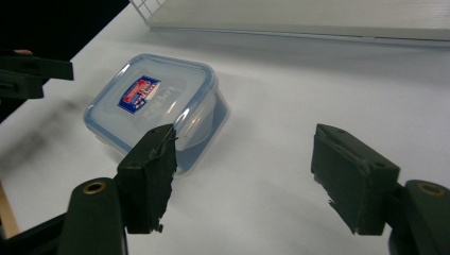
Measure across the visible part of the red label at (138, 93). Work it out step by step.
Actual size ≈ 3.7 cm
Opposite edges: (124, 108), (154, 78)
Apparent size = √((154 - 124)² + (108 - 78)²) = 42 px
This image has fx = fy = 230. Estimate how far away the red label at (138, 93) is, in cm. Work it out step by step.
Distance = focal length × actual size / apparent size = 230 × 3.7 / 42 = 20.3 cm
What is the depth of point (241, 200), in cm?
16.9
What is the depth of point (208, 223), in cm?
16.9
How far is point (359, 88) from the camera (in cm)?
17.9
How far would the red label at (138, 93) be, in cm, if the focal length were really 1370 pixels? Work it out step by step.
Distance = focal length × actual size / apparent size = 1370 × 3.7 / 42 = 120.7 cm
